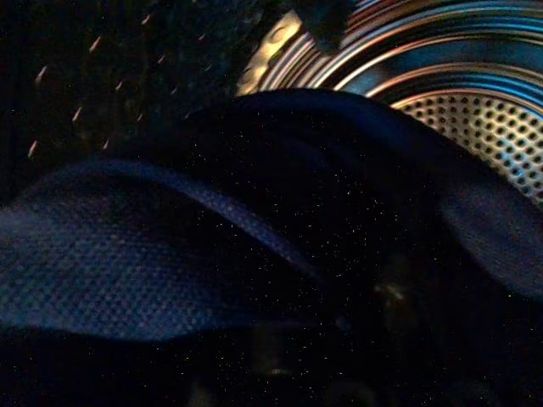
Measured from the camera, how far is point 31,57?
0.19 m

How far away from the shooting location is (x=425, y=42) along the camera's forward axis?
0.42m

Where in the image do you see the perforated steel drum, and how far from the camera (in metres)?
[474, 119], 0.431 metres

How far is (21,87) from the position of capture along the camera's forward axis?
0.19 metres

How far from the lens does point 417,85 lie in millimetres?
436

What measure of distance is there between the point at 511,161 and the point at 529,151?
0.02 m

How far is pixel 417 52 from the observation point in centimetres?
42.5

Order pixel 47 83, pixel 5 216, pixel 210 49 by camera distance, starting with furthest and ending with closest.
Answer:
pixel 210 49 → pixel 47 83 → pixel 5 216

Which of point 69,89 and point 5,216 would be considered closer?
point 5,216

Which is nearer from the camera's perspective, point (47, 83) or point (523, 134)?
point (47, 83)

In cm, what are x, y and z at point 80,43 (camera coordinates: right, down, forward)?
(-12.0, -9.7, 21.4)

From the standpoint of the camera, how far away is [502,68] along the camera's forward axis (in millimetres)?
395

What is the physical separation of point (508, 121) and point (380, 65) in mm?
173

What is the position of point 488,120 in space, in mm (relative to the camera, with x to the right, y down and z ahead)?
(273, -98, 429)

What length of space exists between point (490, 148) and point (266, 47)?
1.026 ft

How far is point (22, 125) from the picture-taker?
18.9 centimetres

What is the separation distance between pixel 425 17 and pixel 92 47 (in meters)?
0.36

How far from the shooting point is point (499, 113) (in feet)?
1.39
